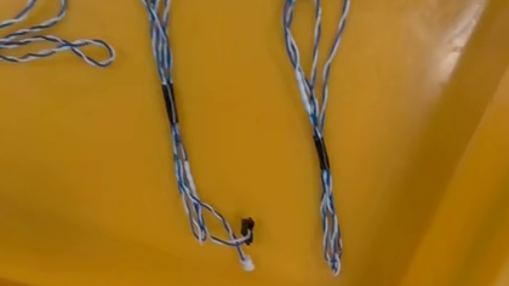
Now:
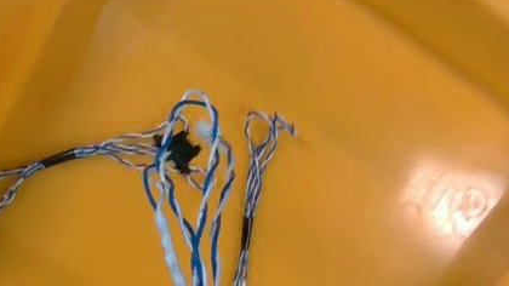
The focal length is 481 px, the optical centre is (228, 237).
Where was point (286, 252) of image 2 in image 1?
[224, 116]
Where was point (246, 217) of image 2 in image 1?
[164, 86]
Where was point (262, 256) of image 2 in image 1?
[197, 128]
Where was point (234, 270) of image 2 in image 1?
[171, 153]
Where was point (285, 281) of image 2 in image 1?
[233, 151]
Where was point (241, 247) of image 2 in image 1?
[170, 124]
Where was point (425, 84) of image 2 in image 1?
out of view
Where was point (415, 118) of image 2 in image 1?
out of view
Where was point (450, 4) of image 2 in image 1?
out of view
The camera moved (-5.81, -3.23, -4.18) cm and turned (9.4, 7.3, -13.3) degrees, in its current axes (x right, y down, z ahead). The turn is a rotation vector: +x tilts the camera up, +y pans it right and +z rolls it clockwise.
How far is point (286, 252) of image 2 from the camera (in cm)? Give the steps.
Match in image 1: (224, 116)
Lens distortion: small
Without the rotation = (224, 116) rotated by (-9.4, -7.3, 13.3) degrees = (182, 191)
Parallax in x = 182 - 286 = -104 px
Pixels from centre = 182 - 228 = -46 px
Depth = (focal length * move right - pixels from centre * move ahead) / parallax = (481 * (-5.81) - (-46) * (-4.18)) / (-104) = (-2794.61 - 192.28) / (-104) = -2986.89 / (-104) = 28.7 cm
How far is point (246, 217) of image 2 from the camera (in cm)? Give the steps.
Match in image 1: (164, 86)
Lens distortion: small
Without the rotation = (164, 86) rotated by (-9.4, -7.3, 13.3) degrees = (132, 149)
Parallax in x = 132 - 246 = -114 px
Pixels from centre = 132 - 228 = -96 px
Depth = (focal length * move right - pixels from centre * move ahead) / parallax = (481 * (-5.81) - (-96) * (-4.18)) / (-114) = (-2794.61 - 401.28) / (-114) = -3195.89 / (-114) = 28.0 cm
